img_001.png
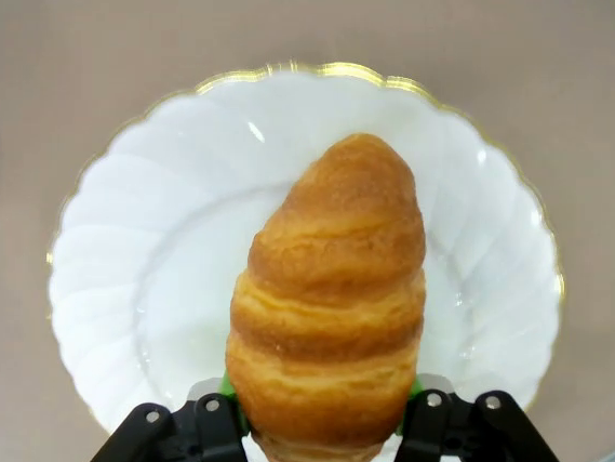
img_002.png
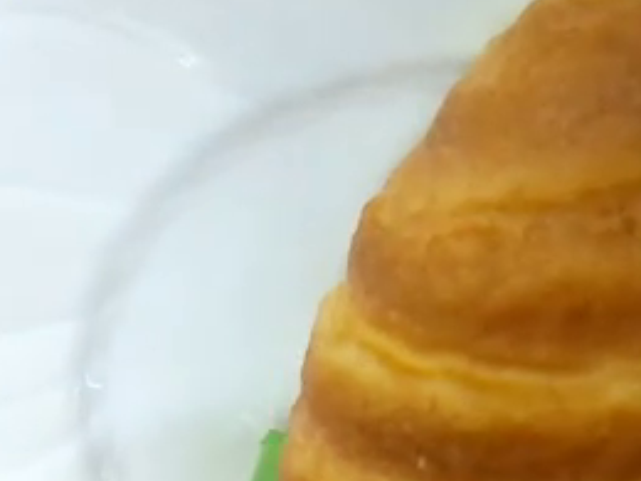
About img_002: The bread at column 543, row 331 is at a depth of 95 mm.
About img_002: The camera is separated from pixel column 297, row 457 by 112 mm.
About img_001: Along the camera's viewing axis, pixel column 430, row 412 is 92 mm out.
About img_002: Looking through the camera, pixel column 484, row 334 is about 98 mm away.
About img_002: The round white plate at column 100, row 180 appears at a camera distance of 130 mm.
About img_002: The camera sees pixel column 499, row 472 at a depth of 97 mm.
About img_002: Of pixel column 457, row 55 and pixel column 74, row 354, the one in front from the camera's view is pixel column 457, row 55.
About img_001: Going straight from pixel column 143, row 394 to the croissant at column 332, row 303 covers 118 mm.
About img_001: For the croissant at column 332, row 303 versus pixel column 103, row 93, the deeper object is pixel column 103, row 93.
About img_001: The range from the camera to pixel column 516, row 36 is 117 mm.
